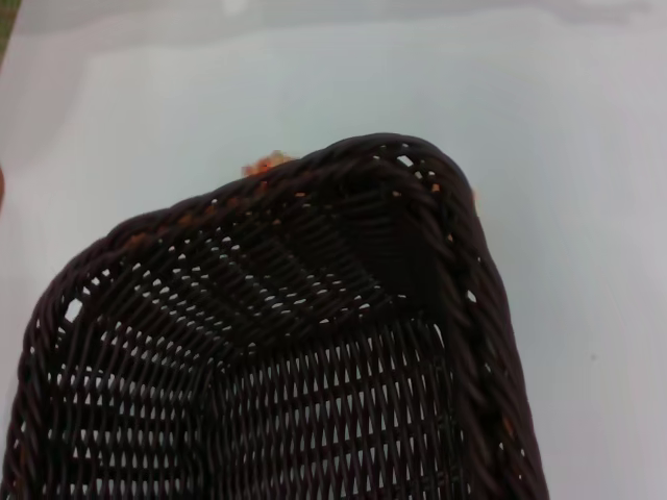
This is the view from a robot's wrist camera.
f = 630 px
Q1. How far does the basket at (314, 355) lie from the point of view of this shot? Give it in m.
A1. 0.372 m

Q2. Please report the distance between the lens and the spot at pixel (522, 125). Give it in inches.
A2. 16.5 in

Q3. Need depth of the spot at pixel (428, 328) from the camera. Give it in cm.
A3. 35.8 cm

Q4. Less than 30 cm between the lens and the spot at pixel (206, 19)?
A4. nope

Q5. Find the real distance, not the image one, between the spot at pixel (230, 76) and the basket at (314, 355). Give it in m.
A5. 0.232 m

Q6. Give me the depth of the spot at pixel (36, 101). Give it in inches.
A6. 19.9 in

